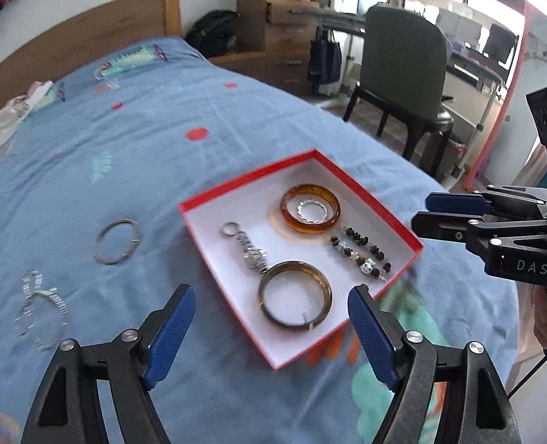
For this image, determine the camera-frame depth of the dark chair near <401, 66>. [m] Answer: Estimated at 0.699 meters.
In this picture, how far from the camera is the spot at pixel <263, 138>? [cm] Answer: That's 40.7 centimeters.
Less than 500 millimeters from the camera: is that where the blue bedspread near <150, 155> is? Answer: Yes
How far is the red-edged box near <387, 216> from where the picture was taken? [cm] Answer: Roughly 26.6 centimeters.
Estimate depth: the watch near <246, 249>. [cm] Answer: Somewhere near 26.6 centimeters.
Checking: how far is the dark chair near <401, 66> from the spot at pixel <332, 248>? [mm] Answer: Close to 900 millimeters.
